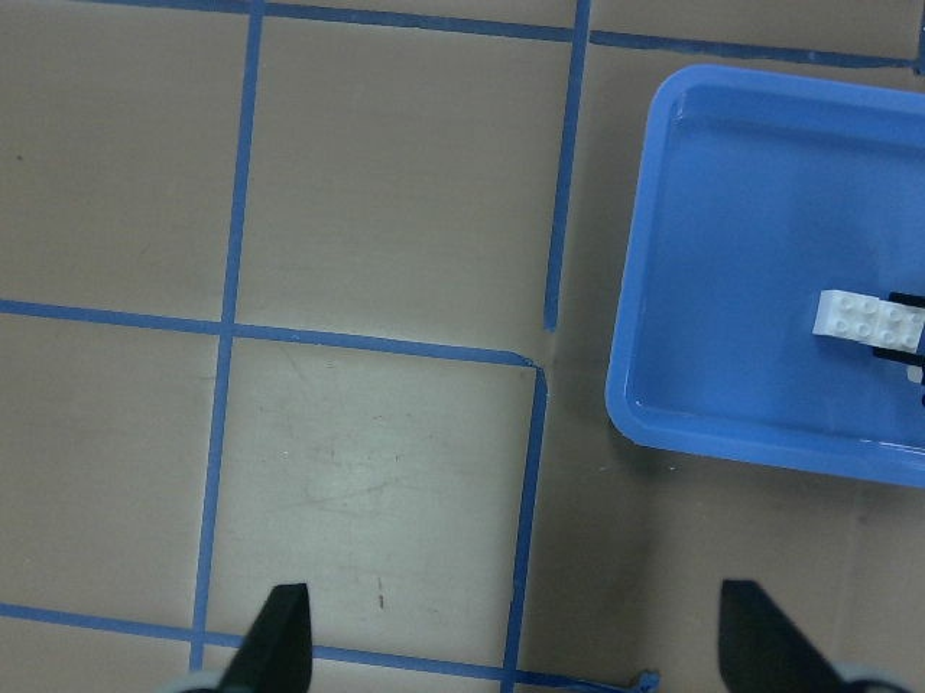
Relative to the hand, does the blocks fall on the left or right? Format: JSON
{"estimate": "right"}
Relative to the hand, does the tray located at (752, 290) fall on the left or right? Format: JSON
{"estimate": "right"}
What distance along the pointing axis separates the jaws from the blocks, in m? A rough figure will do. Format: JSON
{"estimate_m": 0.31}
